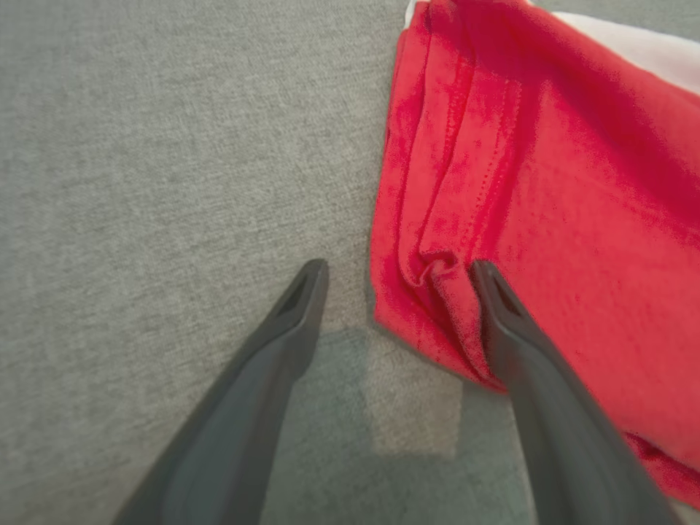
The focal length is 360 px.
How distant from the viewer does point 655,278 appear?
10.2 centimetres

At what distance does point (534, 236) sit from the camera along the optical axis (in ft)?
0.349

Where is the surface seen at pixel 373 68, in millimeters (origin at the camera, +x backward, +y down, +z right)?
(-129, -73, 9)

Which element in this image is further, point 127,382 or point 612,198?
point 612,198

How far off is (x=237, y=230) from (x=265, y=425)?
0.175 feet

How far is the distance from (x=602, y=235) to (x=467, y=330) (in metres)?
0.061

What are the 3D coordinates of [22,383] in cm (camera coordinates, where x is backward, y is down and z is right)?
(-8.7, 2.8, -7.5)

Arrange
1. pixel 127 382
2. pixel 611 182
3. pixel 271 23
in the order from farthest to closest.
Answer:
pixel 271 23 > pixel 611 182 > pixel 127 382

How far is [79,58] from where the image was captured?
12.0 centimetres

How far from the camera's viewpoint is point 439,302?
0.097 metres

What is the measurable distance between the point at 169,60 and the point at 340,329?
0.353ft

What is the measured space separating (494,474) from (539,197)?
83 mm

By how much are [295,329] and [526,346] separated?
0.162ft

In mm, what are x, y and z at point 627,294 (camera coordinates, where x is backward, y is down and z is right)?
(-101, 10, 86)

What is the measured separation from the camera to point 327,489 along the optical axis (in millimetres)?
86

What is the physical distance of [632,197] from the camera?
0.108m

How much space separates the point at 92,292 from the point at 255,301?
40 mm

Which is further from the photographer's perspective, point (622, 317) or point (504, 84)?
point (504, 84)

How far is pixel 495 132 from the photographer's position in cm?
11.7

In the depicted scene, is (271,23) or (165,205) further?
(271,23)

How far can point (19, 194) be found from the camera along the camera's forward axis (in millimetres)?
102

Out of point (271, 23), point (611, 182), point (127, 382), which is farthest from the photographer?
point (271, 23)

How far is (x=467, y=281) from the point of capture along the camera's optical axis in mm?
96
